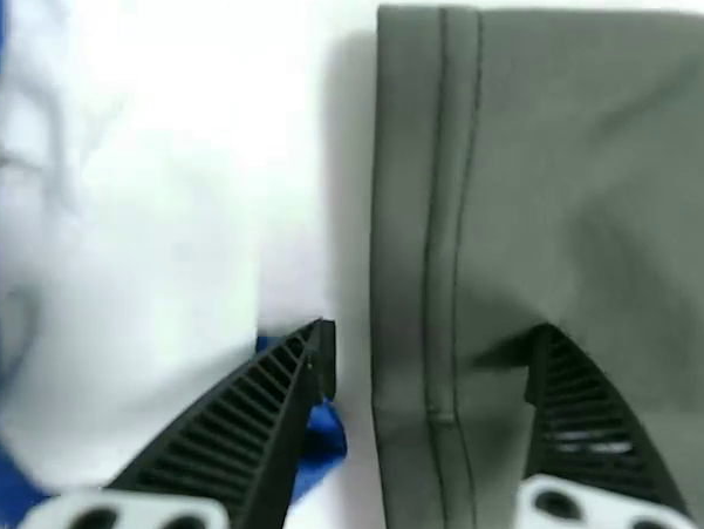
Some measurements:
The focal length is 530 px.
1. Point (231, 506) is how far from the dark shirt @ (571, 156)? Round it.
Roughly 9 centimetres
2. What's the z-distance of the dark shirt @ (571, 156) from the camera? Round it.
Roughly 11 centimetres
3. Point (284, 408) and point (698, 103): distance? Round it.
Roughly 10 centimetres
